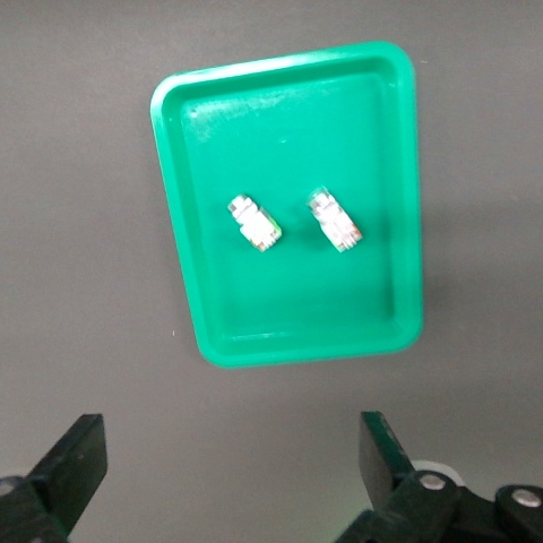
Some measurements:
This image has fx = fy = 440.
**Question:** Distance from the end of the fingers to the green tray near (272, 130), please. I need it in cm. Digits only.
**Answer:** 37.7

